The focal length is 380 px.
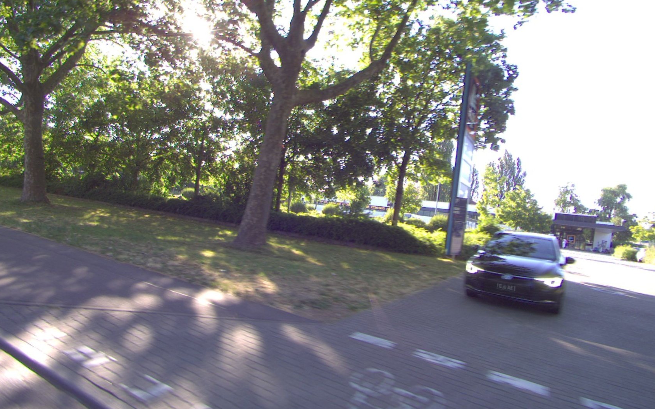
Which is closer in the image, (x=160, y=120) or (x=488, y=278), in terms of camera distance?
(x=488, y=278)

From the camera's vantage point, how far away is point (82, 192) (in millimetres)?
28013

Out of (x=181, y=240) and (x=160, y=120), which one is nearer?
(x=181, y=240)

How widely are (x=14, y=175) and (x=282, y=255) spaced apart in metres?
36.7

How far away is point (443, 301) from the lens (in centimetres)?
729

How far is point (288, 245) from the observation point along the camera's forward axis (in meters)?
13.0

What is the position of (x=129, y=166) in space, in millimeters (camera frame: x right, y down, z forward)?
(-15374, -2845, 29243)

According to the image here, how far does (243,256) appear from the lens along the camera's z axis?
966cm

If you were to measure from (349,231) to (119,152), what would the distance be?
25.3 m

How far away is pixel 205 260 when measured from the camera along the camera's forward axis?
8059 mm

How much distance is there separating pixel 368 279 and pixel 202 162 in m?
17.6

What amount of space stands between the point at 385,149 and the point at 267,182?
261 inches

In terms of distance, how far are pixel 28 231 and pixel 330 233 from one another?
11.4m

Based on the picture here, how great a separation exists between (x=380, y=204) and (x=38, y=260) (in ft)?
245

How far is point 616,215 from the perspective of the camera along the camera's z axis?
81.9m

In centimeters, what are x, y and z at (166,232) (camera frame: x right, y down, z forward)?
(-633, 104, 1480)

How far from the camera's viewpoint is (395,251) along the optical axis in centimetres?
1611

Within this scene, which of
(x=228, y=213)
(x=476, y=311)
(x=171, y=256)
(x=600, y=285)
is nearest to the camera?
(x=476, y=311)

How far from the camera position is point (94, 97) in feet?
99.4

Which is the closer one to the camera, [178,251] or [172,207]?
[178,251]

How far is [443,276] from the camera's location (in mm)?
10678

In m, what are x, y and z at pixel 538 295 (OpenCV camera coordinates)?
(3.81, 1.60, 7.03)

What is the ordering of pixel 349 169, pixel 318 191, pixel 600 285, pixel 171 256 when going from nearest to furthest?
pixel 171 256, pixel 600 285, pixel 349 169, pixel 318 191
